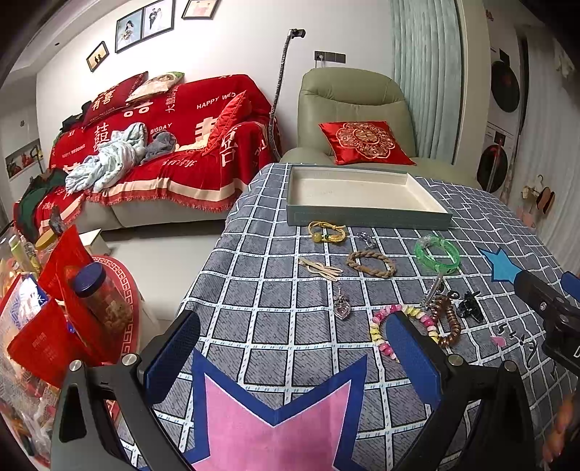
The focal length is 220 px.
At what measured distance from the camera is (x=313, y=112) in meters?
1.184

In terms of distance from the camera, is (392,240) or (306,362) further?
(392,240)

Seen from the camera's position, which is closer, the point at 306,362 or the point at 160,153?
the point at 306,362

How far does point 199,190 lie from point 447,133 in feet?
4.846

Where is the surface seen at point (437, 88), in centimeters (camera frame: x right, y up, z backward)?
(90.8, 100.1, -90.7)

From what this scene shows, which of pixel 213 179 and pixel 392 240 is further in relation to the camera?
pixel 213 179

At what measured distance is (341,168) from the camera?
1.608 ft

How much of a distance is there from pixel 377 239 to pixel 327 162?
0.672 meters

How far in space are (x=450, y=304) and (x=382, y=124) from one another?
4.135 ft

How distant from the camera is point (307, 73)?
1152 millimetres

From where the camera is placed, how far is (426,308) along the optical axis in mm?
211

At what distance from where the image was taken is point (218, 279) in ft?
0.833

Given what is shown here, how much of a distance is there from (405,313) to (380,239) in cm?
14.0

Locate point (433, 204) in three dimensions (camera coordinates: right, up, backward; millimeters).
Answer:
(284, 88, -383)

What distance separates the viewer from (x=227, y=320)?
0.701ft

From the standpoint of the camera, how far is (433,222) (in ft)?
1.084

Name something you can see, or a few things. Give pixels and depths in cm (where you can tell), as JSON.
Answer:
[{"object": "heart pendant", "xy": [342, 308], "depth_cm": 21.8}, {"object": "pink star", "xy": [276, 429], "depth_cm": 12.8}, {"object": "pastel bead bracelet", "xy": [379, 334]}, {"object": "checked cloth", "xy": [253, 290], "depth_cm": 24.8}]

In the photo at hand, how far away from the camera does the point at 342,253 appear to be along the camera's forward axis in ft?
0.963
